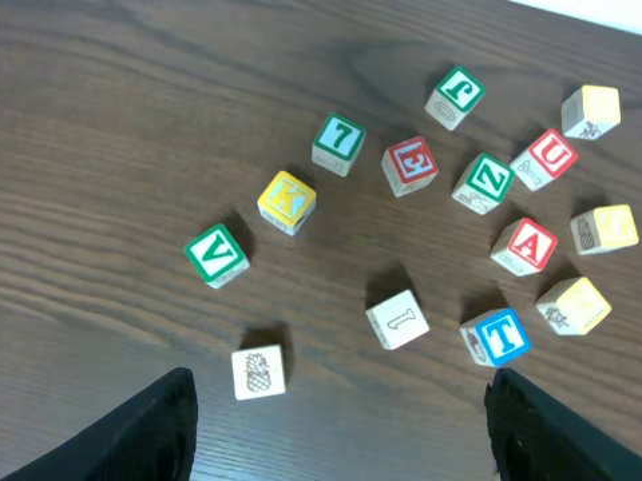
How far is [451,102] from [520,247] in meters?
0.12

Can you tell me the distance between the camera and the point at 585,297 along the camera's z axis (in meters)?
0.29

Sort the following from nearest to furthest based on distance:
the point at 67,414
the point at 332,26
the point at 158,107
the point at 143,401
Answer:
the point at 143,401, the point at 67,414, the point at 158,107, the point at 332,26

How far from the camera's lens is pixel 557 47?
0.37 m

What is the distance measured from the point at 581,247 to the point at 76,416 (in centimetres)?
38.0

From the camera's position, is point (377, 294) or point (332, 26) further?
point (332, 26)

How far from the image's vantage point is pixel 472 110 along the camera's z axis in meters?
0.35

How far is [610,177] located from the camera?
347mm

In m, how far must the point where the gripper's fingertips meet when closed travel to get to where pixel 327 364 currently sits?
0.22

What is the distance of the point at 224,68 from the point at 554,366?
342 millimetres

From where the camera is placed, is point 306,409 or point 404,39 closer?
point 306,409

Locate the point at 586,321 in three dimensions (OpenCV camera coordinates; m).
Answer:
(0.183, 0.056, 0.290)

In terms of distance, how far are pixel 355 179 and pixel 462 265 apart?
0.10 m

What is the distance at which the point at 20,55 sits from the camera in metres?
0.35

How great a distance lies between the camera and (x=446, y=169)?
341 millimetres

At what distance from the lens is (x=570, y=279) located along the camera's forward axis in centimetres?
31.0

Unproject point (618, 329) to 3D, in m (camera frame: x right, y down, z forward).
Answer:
(0.228, 0.068, 0.320)

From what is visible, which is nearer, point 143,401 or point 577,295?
point 143,401

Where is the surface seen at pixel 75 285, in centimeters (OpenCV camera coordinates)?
(-17.1, 3.1, 30.9)

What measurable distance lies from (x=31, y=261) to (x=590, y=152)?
0.44 m

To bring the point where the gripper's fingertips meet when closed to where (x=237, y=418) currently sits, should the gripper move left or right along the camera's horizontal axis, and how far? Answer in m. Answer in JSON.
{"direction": "left", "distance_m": 0.059}

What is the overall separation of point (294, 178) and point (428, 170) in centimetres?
10.0

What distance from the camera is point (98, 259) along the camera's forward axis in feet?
1.03

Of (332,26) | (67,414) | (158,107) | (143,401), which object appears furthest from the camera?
(332,26)

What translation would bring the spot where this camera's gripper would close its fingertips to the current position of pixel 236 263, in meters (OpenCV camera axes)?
(-0.058, -0.019, 0.192)

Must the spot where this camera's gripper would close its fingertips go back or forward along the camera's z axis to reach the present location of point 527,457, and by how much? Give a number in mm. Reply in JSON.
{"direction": "back", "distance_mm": 19}

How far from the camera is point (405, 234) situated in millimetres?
328
